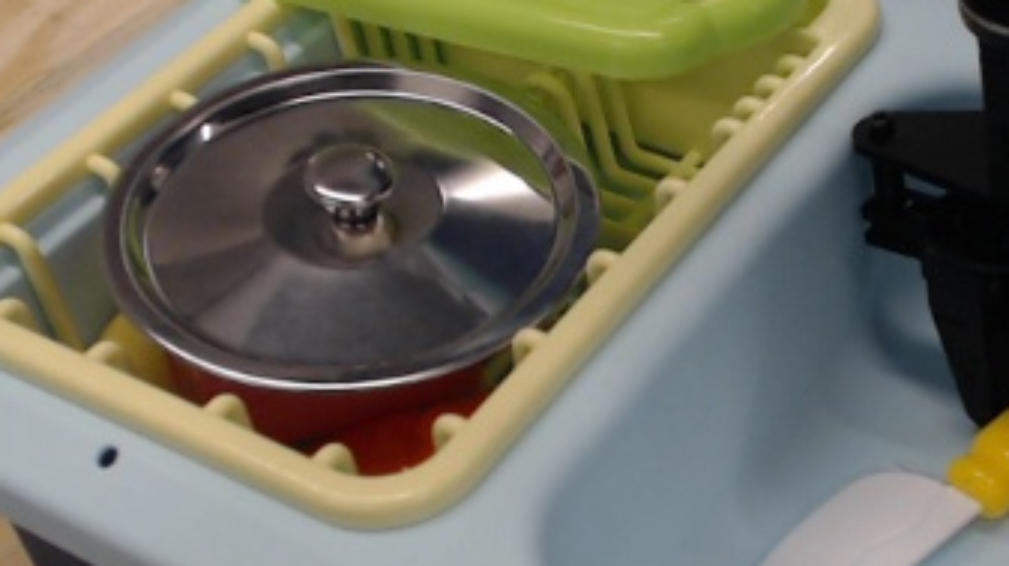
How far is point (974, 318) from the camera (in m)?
0.371
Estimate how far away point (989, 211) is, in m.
0.367
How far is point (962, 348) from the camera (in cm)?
38.0
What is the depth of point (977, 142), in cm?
36.2
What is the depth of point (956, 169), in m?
0.357
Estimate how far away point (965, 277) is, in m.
0.364
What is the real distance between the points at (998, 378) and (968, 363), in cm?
0.9
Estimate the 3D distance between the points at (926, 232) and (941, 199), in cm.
0.7
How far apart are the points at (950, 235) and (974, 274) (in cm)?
1.0
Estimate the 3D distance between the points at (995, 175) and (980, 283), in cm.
2.8
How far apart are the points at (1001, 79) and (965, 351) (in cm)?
7.1
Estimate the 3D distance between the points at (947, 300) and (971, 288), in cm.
0.8
